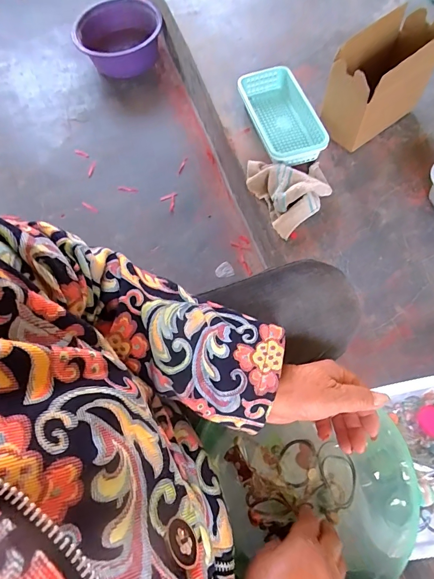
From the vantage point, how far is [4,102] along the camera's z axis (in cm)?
121.0

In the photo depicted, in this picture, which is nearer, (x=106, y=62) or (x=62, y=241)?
(x=62, y=241)

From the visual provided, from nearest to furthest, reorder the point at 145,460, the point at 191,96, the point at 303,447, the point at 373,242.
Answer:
the point at 145,460
the point at 303,447
the point at 373,242
the point at 191,96

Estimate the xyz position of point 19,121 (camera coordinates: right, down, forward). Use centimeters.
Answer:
(-68.5, -58.2, 120.1)

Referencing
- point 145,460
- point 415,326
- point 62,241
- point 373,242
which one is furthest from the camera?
point 373,242

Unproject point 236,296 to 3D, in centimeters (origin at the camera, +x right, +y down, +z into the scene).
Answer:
(2.2, 0.8, 39.0)

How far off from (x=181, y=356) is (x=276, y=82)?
76.8 centimetres

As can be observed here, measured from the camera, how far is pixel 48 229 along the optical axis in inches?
11.49

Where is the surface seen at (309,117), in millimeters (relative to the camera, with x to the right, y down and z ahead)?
(207, -386, 777)

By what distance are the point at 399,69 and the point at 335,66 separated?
0.360 feet

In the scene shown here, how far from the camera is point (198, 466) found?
1.020 feet

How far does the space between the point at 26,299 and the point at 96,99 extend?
1153 mm

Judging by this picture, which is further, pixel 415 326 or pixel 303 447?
pixel 415 326

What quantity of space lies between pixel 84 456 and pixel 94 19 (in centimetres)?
136.8

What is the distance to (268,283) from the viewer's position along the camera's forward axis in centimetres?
38.8

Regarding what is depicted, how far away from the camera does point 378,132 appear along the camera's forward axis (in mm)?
778

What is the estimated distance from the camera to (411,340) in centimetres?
62.8

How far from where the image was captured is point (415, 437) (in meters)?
0.510

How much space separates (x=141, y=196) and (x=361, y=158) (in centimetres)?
60.3

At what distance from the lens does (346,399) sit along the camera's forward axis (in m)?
0.318

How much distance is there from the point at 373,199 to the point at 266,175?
0.234 meters

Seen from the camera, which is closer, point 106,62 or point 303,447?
point 303,447

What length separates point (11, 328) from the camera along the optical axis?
18.5 cm
